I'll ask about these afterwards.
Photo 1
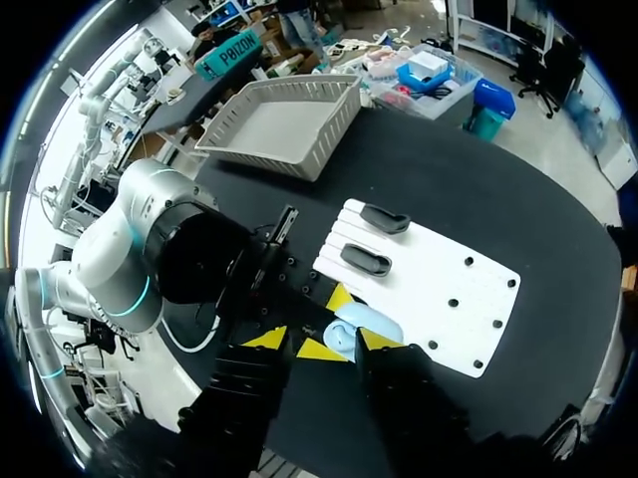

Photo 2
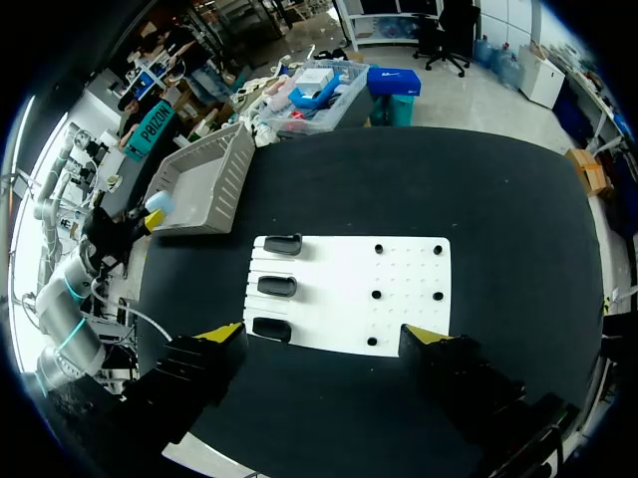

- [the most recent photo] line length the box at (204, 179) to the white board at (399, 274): 50.1 centimeters
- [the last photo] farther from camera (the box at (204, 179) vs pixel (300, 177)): The box at (204, 179)
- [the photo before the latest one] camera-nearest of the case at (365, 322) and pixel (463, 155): The case at (365, 322)
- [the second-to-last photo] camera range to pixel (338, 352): 13.2 centimeters
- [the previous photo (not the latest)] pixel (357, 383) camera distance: 25.2 centimeters
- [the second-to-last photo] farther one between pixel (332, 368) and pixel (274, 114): Pixel (274, 114)
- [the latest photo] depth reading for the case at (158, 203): 27.2 centimeters
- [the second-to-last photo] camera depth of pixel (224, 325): 16.0 centimeters
